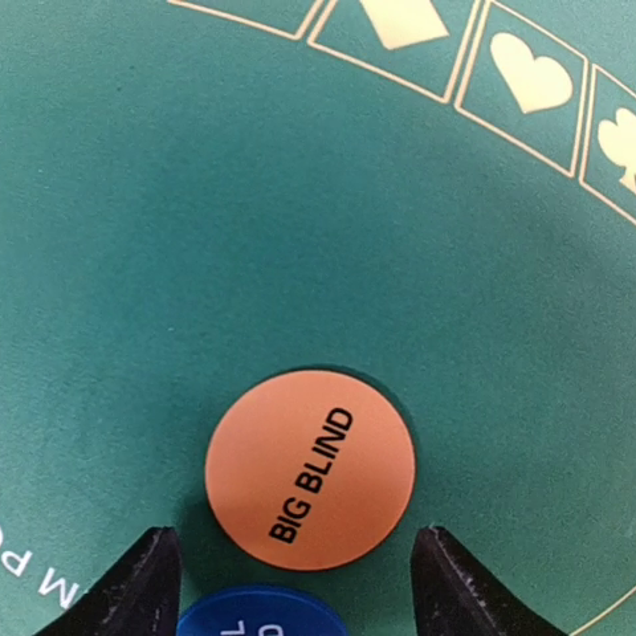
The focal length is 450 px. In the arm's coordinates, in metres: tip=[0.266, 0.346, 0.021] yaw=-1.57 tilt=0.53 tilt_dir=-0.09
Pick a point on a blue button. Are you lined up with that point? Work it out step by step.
Blue button: at (255, 611)
Spot straight below the gripper: (294, 548)
Gap right in the picture ≈ -0.010 m
Gap up in the picture ≈ -0.017 m
Picture right, in the arm's axes = (cos(yaw), sin(yaw)) = (cos(-1.57), sin(-1.57)) = (0.001, -1.000)
Picture up, in the arm's axes = (-sin(yaw), cos(yaw)) = (1.000, 0.001)
Move = gap right × picture right + gap up × picture up = -0.010 × (0.001, -1.000) + (-0.017) × (1.000, 0.001) = (-0.017, 0.010) m
Target = tip + move = (0.266, 0.346) + (-0.017, 0.010) = (0.249, 0.356) m
Length of the move = √((-0.017)² + 0.010²) = 0.01972 m
Lined up (within 0.02 m)? 0.01972 < 0.02, so yes
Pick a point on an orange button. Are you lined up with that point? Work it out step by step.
Orange button: at (309, 471)
Spot straight below the gripper: (294, 548)
Gap right in the picture ≈ 0.004 m
Gap up in the picture ≈ 0.019 m
Picture right, in the arm's axes = (cos(yaw), sin(yaw)) = (cos(-1.57), sin(-1.57)) = (0.001, -1.000)
Picture up, in the arm's axes = (-sin(yaw), cos(yaw)) = (1.000, 0.001)
Move = gap right × picture right + gap up × picture up = 0.004 × (0.001, -1.000) + 0.019 × (1.000, 0.001) = (0.019, -0.004) m
Target = tip + move = (0.266, 0.346) + (0.019, -0.004) = (0.285, 0.342) m
Length of the move = √(0.019² + (-0.004)²) = 0.019 m
Lined up (within 0.02 m)? 0.019 < 0.02, so yes
